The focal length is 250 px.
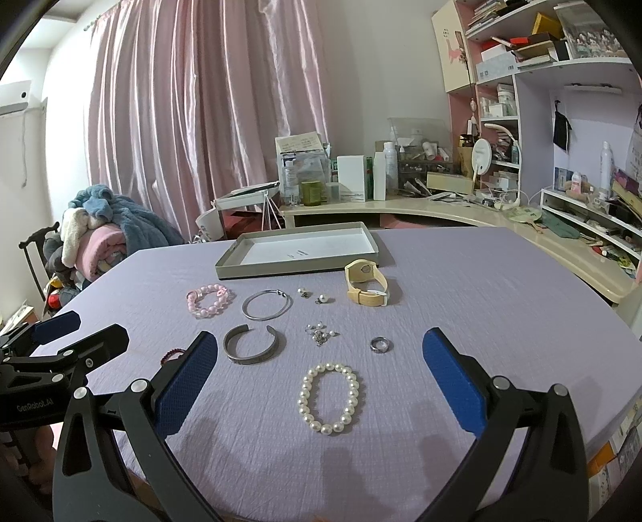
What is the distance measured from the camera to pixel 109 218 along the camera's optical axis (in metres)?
0.857

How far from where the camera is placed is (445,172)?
1.070m

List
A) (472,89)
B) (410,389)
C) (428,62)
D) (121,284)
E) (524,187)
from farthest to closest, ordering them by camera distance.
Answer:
1. (428,62)
2. (472,89)
3. (524,187)
4. (121,284)
5. (410,389)

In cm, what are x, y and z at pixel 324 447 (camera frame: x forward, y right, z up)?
(15.6, 0.3, -14.8)

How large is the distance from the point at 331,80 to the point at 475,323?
1254 mm

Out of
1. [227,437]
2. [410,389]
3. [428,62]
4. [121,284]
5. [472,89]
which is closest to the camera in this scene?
[227,437]

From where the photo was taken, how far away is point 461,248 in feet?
1.518

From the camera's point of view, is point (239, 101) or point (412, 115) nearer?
point (239, 101)

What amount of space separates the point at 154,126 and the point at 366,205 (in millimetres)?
1235

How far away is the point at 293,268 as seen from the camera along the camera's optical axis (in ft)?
1.384

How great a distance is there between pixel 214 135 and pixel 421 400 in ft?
4.435

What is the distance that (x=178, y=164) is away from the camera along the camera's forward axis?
3.589 ft

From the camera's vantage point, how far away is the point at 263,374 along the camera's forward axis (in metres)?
0.232

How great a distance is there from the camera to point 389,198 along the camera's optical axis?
1.003 meters

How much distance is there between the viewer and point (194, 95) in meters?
0.927

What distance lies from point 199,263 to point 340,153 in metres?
0.954

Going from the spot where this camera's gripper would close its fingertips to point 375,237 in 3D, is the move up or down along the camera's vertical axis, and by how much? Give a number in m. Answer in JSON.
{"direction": "up", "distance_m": 0.090}

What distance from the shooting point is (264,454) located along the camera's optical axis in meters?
0.150

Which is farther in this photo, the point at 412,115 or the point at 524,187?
the point at 412,115

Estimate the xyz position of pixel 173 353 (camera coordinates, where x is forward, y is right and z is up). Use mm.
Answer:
(259, -187, -117)

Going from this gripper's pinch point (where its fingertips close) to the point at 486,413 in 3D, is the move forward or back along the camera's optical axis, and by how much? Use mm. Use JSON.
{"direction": "back", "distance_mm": 76}

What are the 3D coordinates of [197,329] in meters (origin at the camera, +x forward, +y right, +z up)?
(0.304, -0.170, -0.095)

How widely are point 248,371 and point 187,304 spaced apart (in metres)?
0.199

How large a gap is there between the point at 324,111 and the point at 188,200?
85.2 centimetres

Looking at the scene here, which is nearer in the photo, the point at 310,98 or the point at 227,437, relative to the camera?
the point at 227,437

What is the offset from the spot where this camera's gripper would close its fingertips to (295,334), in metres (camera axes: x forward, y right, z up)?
(0.158, -0.031, -0.052)

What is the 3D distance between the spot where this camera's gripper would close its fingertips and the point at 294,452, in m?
0.119
